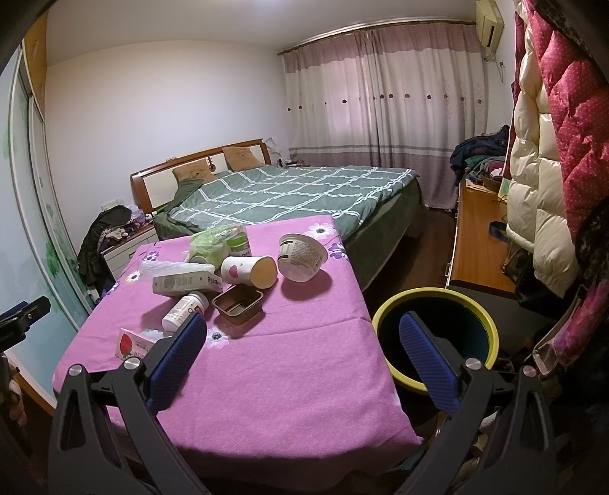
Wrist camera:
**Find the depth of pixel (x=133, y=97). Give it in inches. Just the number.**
62.7

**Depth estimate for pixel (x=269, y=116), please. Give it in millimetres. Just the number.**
3076

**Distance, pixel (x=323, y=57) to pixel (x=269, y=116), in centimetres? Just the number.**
123.2

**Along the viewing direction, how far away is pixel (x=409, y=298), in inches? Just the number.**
16.2

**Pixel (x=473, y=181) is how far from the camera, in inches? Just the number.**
59.9

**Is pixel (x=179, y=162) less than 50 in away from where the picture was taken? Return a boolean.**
False

